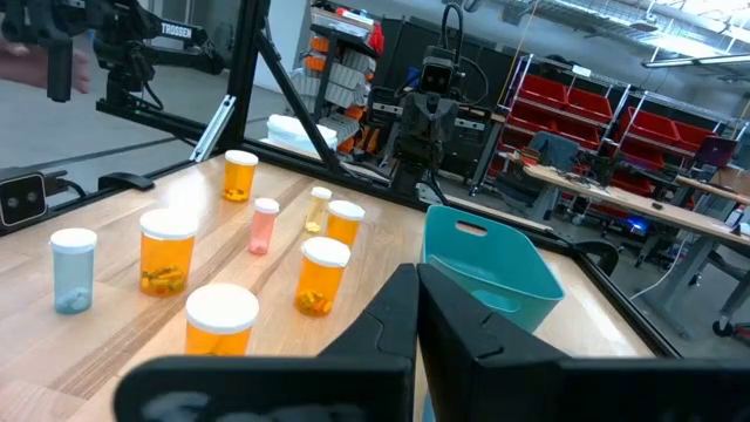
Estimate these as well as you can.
In the wrist-mounted camera's picture, how far above or below the tool's aim does the white cap at (223, 306) appear? Round it. Write numbers in words.
Down three inches
Should the TCP slide left or right to align with the white cap at (223, 306)?
Left
Where's the pink bottle relative to the claw, left or right?
Left
Let me know the depth of the pink bottle. Round it. Write numbers in words.
Seventeen inches
Tell me whether the jaws would still fall short of the white cap at (223, 306) once pushed 6 inches along their axis. Reply YES or NO.
NO
